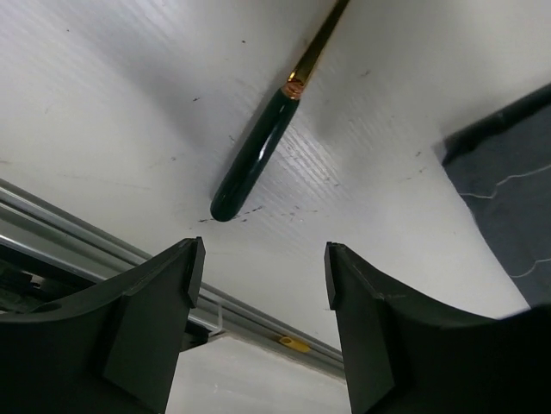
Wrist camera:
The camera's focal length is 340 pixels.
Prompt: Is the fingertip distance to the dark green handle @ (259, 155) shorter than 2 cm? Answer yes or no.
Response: No

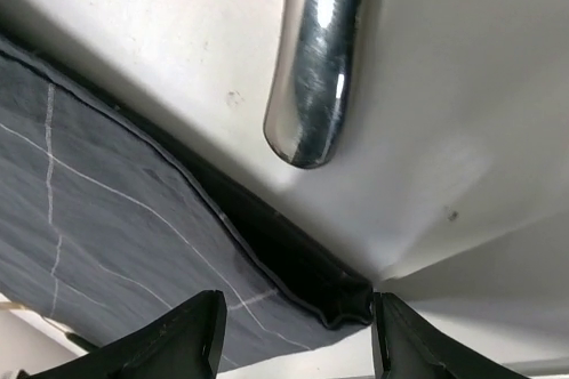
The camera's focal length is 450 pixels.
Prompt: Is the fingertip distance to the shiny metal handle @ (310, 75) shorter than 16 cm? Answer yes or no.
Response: Yes

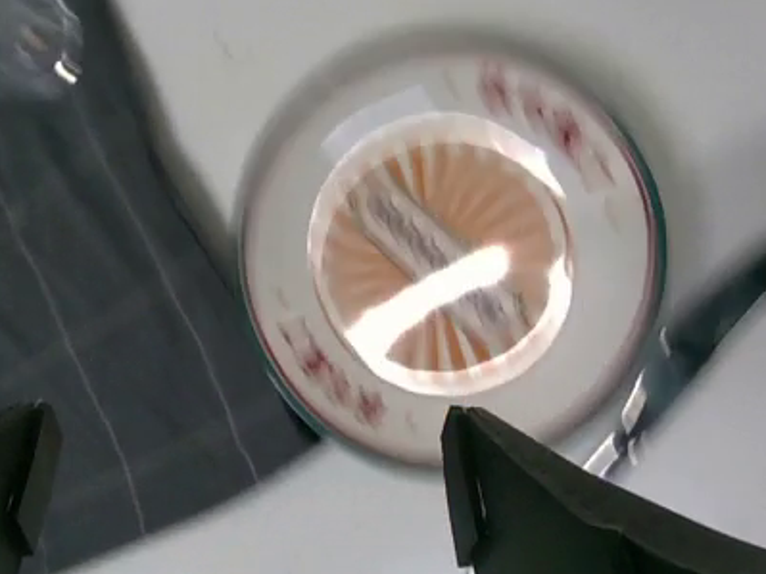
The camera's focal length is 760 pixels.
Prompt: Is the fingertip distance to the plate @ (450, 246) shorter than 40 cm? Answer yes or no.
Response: Yes

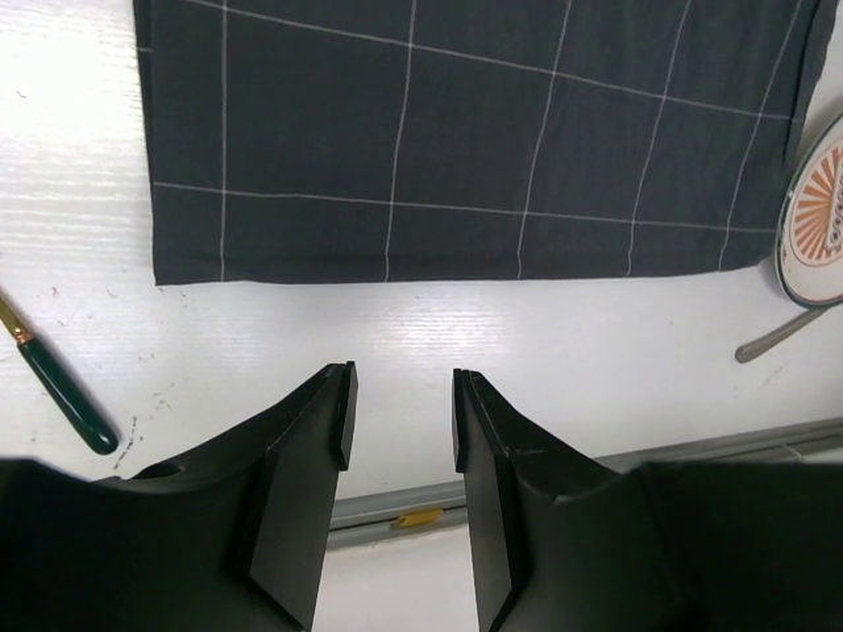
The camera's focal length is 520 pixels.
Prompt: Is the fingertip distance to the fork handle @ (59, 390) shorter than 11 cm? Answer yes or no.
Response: No

